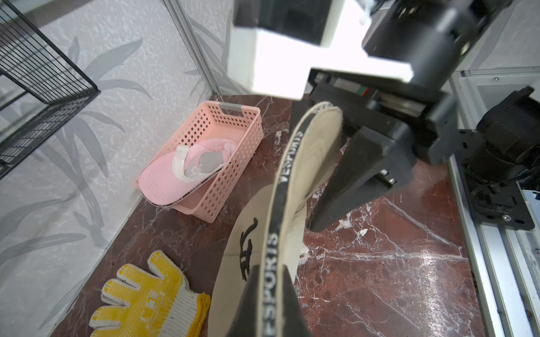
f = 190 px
Starting at the middle of the photo, does the path to the yellow glove head away from or towards the right border?
(1) towards (2) away from
Answer: 2
If y coordinates were measured upward from the bottom edge of the photo, which of the yellow glove or the pink baseball cap located at x=179, y=172 would have the larger y?
(1) the pink baseball cap (2) the yellow glove
Answer: 1
Would the yellow glove be on the left or right hand side of a person looking over the camera's shoulder?
(1) right (2) left
Answer: 2
